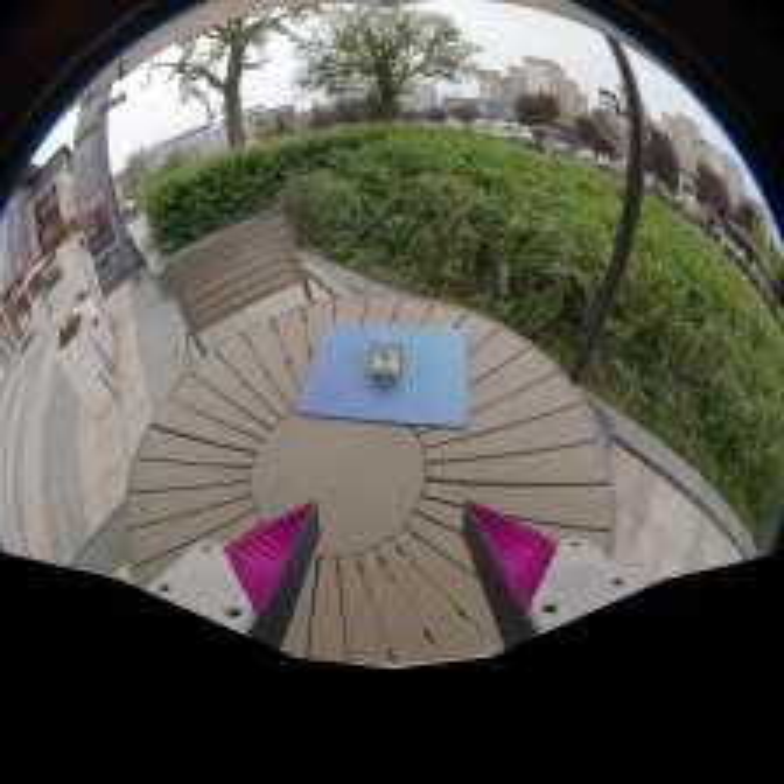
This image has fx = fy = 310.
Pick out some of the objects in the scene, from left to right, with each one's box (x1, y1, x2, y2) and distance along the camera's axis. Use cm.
1. brown slatted chair: [164, 206, 343, 354]; 92.0 cm
2. blue mat: [298, 326, 469, 427]; 47.7 cm
3. small glass jar: [368, 340, 402, 385]; 47.5 cm

